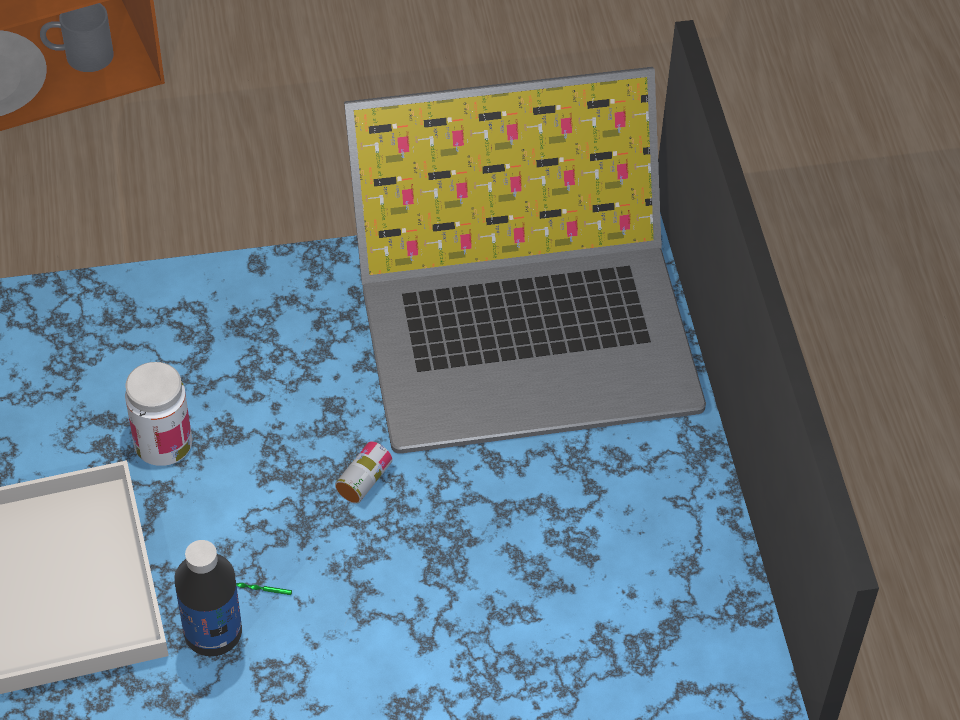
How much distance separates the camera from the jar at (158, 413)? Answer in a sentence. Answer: The jar at (158, 413) appears at a camera distance of 2.28 m.
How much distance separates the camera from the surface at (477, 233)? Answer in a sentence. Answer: The surface at (477, 233) appears at a camera distance of 2.49 m.
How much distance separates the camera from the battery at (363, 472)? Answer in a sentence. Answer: The battery at (363, 472) appears at a camera distance of 2.32 m.
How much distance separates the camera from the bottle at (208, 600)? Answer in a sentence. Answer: The bottle at (208, 600) appears at a camera distance of 2.13 m.
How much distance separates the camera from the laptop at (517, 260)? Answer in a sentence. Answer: The laptop at (517, 260) appears at a camera distance of 2.51 m.
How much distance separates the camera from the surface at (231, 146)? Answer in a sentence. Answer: The surface at (231, 146) appears at a camera distance of 3.55 m.
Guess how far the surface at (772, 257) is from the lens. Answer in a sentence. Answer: The surface at (772, 257) appears at a camera distance of 3.43 m.
